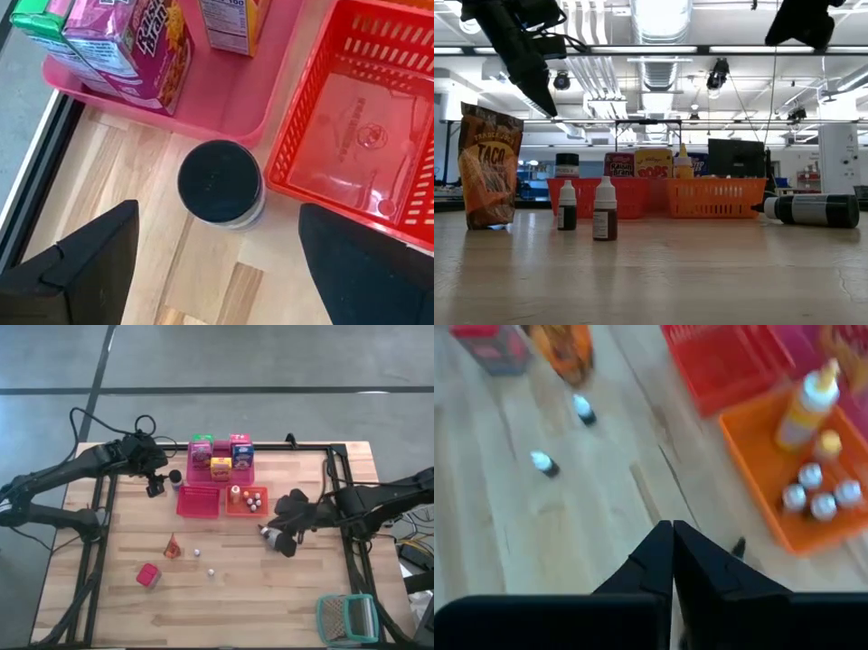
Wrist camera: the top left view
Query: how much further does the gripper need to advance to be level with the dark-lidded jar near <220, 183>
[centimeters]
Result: Approximately 7.1 cm.
